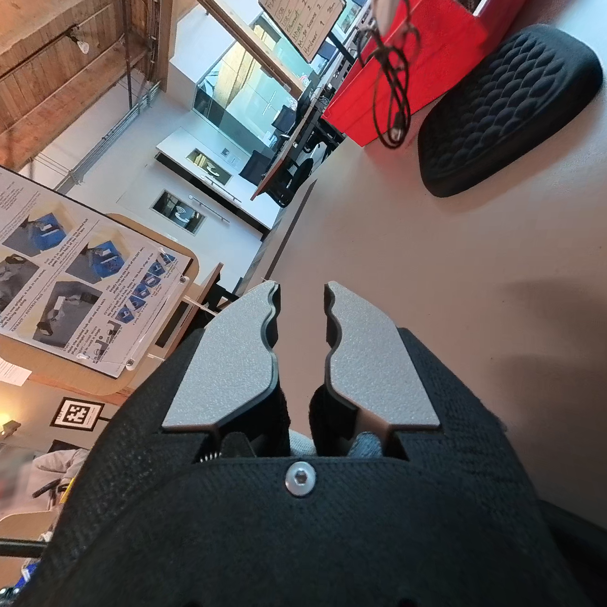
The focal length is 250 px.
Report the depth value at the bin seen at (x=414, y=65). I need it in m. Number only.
0.331
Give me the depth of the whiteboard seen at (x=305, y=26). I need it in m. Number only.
1.146
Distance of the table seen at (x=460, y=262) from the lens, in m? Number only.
0.189
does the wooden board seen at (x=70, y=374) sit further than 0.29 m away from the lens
yes
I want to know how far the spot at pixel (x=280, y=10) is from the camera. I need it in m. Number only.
1.130
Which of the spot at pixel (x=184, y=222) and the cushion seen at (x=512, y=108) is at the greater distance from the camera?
spot at pixel (x=184, y=222)
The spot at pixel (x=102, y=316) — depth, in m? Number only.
0.504
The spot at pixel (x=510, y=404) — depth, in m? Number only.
0.123
